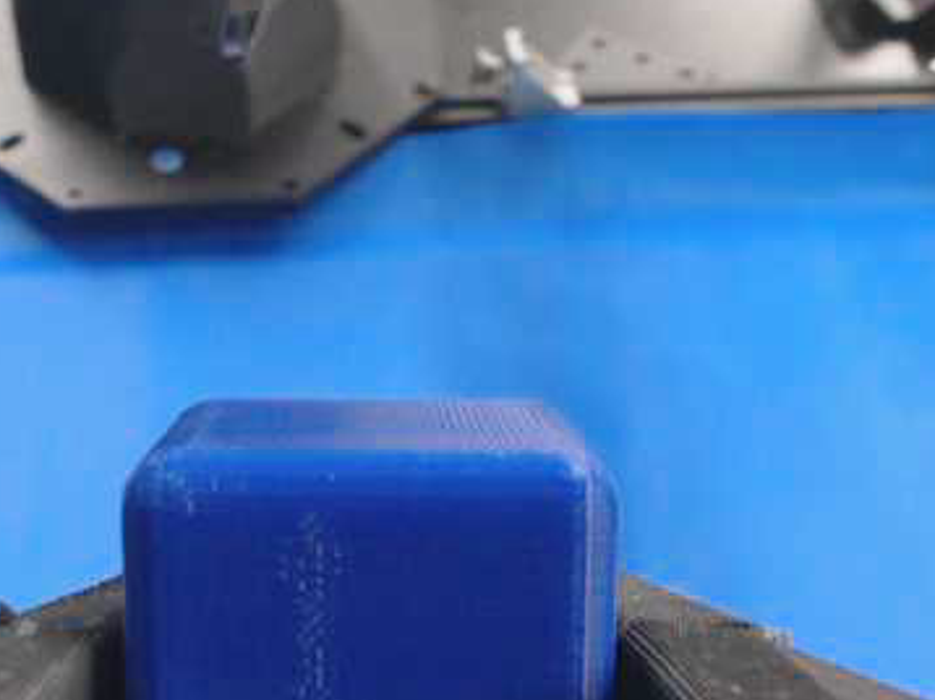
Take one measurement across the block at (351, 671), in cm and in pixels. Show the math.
True span: about 3.8 cm
Edges: (126, 671), (612, 671)
Span in pixels = 612 - 126 = 486 px
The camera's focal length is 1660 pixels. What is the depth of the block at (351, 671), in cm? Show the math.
Distance from the camera = focal length * true span / span in pixels = 1660 * 3.8 / 486 = 13.0 cm
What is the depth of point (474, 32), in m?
0.71
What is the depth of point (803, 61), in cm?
69.9
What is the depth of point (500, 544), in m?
0.13
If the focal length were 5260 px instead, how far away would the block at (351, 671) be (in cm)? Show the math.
Distance from the camera = focal length * true span / span in pixels = 5260 * 3.8 / 486 = 41.1 cm
